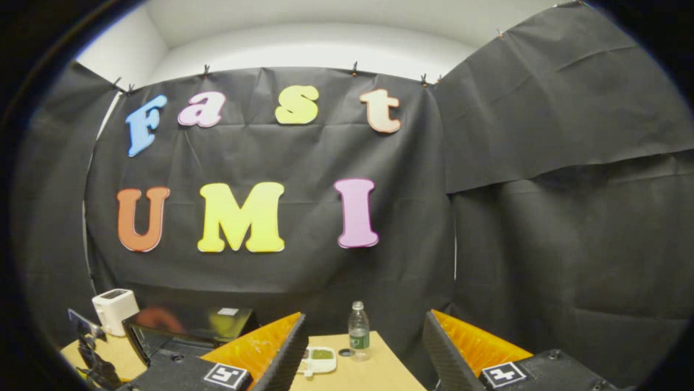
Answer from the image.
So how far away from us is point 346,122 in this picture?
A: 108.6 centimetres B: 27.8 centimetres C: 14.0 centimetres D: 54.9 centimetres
A
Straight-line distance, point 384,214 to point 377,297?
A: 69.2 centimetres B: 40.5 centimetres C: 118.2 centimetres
B
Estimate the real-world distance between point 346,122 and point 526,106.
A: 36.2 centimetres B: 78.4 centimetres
B
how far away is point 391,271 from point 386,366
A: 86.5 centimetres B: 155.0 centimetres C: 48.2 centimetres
C
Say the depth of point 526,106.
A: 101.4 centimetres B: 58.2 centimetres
B
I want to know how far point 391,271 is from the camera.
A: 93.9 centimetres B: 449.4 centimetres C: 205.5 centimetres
A
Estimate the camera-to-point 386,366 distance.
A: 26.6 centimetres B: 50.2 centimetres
B
